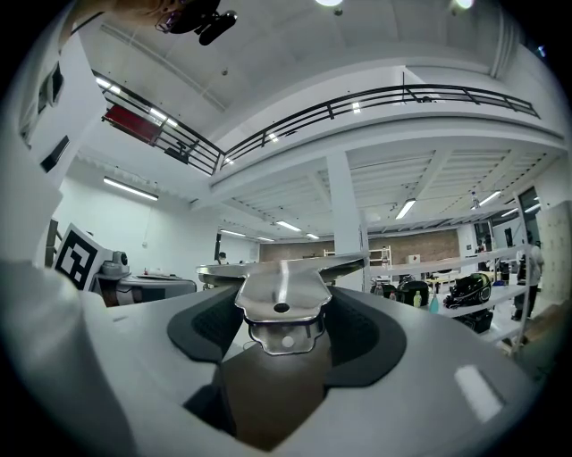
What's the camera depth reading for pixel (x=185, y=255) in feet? 9.7
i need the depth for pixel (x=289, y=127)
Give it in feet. 6.6
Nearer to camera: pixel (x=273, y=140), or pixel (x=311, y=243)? pixel (x=273, y=140)
